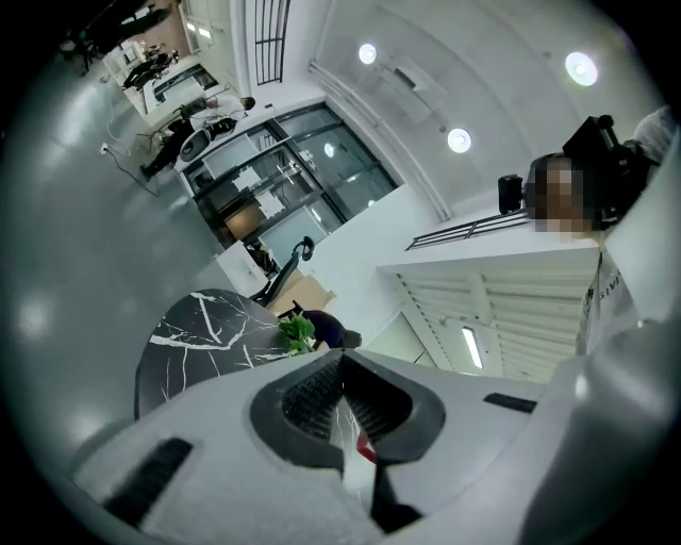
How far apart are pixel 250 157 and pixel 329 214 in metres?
2.300

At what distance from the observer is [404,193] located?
358.4 centimetres

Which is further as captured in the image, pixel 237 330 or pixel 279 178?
pixel 279 178

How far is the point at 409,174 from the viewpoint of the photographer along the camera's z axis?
11.820ft

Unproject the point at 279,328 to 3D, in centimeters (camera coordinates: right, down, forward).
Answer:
(-23.0, 21.0, 55.5)

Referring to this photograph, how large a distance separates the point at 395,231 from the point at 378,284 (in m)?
1.279

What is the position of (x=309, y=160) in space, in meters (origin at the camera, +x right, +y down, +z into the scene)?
(-0.751, -2.580, 3.248)

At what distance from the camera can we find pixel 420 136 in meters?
2.936

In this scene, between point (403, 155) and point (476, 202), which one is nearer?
point (476, 202)

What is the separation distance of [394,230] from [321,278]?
195.2 cm

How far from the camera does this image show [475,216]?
2.615m

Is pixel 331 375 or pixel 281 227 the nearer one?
pixel 331 375

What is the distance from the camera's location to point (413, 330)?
3777 mm

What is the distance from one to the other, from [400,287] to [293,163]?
12.494ft

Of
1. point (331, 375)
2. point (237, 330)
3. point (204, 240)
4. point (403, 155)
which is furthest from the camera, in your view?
point (403, 155)

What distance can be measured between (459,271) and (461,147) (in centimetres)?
283.5

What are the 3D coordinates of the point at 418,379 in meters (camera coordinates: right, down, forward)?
(0.037, 0.052, 0.065)

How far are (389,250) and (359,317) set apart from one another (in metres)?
1.617

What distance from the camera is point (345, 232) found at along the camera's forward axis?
3.248m

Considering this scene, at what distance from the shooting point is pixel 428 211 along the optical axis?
3.741 m

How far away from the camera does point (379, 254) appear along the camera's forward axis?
3426 mm

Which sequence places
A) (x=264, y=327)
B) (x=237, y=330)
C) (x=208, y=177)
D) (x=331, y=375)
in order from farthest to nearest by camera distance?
1. (x=208, y=177)
2. (x=264, y=327)
3. (x=237, y=330)
4. (x=331, y=375)

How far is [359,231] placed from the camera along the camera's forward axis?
3.318m
